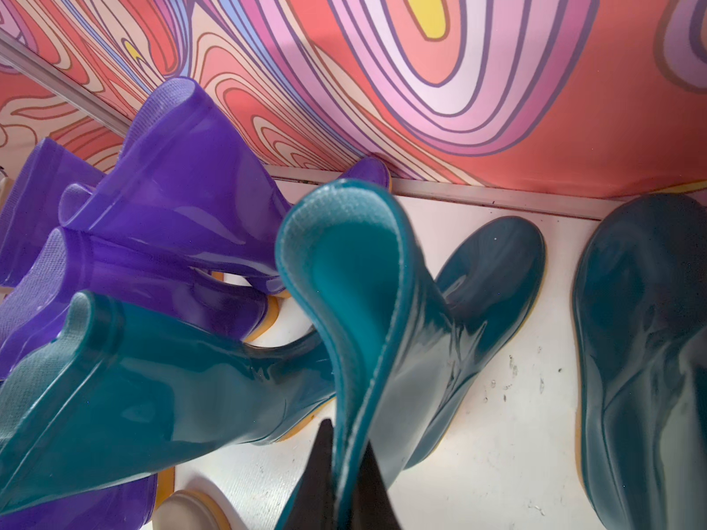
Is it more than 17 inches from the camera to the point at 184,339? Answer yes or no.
no
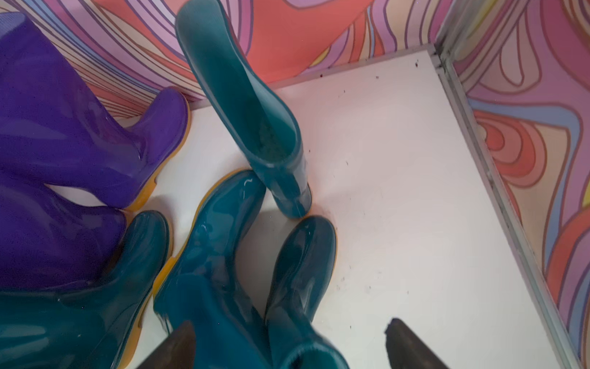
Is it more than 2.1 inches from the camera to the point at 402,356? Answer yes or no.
yes
